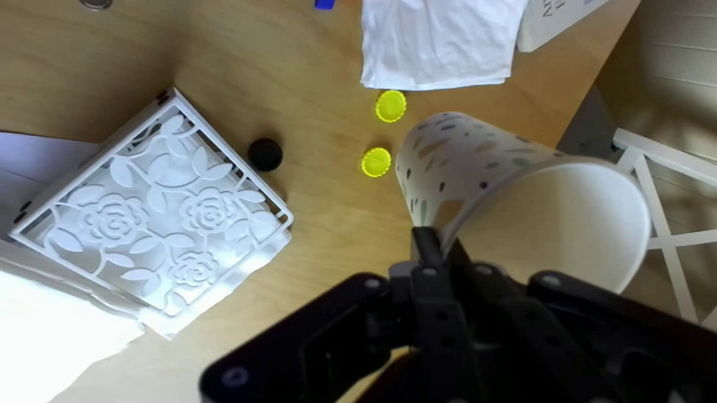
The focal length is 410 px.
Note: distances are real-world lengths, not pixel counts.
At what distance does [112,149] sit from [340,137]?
0.662ft

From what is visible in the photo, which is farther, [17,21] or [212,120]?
[212,120]

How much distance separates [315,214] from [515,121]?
267 millimetres

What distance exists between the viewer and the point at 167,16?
0.32m

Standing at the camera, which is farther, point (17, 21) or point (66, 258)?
point (66, 258)

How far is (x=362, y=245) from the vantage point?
49.4 cm

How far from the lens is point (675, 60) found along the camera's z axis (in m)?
1.06

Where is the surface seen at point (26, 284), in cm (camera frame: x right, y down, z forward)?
(-27.9, 6.6, 34.1)

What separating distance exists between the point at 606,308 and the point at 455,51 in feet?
1.16

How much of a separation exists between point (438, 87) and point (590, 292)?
344 mm

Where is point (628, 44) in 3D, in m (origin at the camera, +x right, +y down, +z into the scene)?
(0.742, -0.446, 1.144)

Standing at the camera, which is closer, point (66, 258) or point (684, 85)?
point (66, 258)

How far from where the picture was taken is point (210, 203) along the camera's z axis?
0.37 meters

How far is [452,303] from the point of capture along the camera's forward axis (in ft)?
0.34

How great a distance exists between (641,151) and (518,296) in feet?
3.42

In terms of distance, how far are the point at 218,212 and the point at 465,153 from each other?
269mm

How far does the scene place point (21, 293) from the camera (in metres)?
0.35

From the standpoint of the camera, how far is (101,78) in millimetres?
319

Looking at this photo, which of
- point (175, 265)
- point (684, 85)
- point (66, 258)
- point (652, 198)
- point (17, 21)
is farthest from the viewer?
point (684, 85)

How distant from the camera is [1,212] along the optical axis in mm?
330

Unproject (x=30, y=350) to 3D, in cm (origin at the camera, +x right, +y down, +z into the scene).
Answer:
(-31.6, 13.9, 39.2)

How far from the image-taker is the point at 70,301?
1.170 feet

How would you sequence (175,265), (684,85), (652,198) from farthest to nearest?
(684,85) > (652,198) > (175,265)
